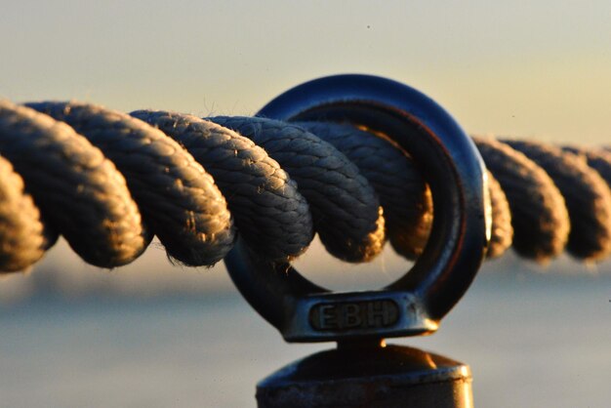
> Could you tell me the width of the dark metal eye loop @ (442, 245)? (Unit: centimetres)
6.9
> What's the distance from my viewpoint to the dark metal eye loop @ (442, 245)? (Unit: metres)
0.617
